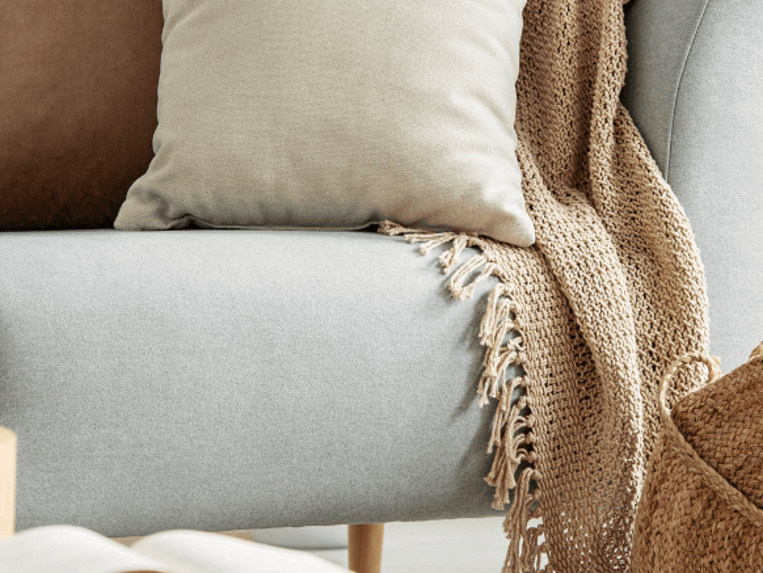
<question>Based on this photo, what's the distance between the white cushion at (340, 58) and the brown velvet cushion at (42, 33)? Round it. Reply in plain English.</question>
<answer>About 0.3 m, straight-line.</answer>
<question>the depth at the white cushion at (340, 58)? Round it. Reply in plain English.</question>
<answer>I'd estimate 2.6 m.</answer>
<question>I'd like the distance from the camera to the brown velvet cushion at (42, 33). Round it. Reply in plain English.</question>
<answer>Roughly 2.7 m.</answer>
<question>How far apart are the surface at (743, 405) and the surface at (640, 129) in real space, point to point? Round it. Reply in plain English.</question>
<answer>Just about 0.5 m.</answer>
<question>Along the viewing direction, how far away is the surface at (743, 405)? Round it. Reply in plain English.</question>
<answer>2.3 m, roughly.</answer>
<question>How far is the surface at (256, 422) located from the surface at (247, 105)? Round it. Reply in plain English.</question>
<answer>About 0.4 m apart.</answer>
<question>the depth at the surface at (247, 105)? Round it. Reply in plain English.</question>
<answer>It's roughly 2.6 m from the lens.</answer>
